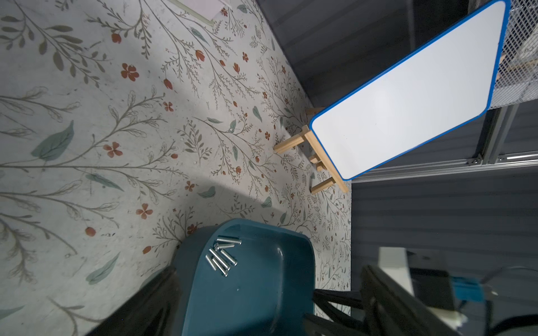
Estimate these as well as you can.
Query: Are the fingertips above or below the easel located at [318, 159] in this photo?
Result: In the photo, the fingertips are below the easel located at [318, 159].
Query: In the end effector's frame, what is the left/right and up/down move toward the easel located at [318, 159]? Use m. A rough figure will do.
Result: Move 0.11m right and 0.08m down.
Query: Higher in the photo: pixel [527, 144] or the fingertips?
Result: Pixel [527, 144] is higher in the photo.
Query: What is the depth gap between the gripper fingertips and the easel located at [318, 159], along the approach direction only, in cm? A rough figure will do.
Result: It's 31cm.
